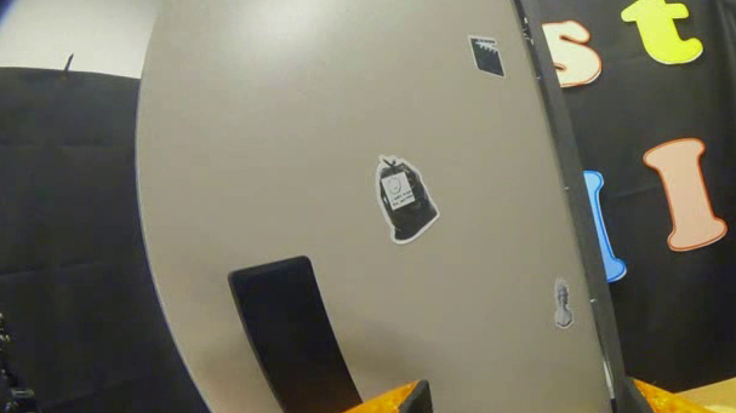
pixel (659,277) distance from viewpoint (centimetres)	71.0
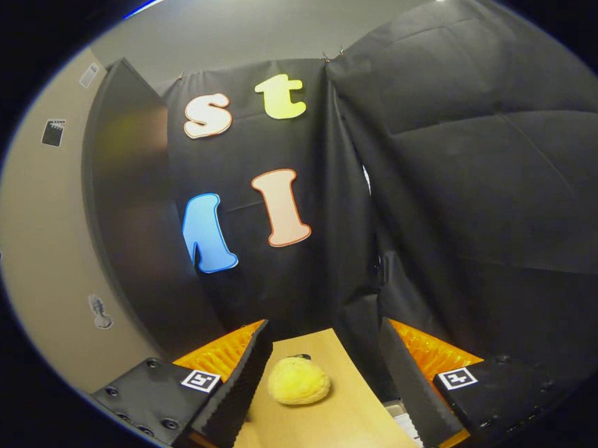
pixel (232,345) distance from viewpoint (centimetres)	10.7
